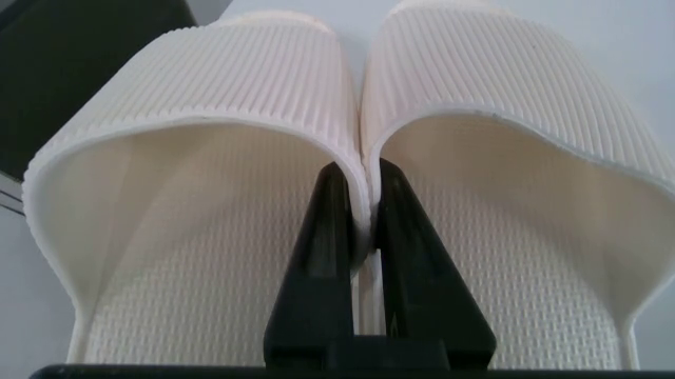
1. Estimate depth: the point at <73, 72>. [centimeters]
43.8 cm.
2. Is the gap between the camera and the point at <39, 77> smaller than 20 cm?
Nope.
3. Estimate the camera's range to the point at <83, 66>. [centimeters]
44.6 cm.
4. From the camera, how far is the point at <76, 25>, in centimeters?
43.6 cm.
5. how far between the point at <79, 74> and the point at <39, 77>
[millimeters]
43 mm.
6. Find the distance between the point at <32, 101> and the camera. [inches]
16.1 in.
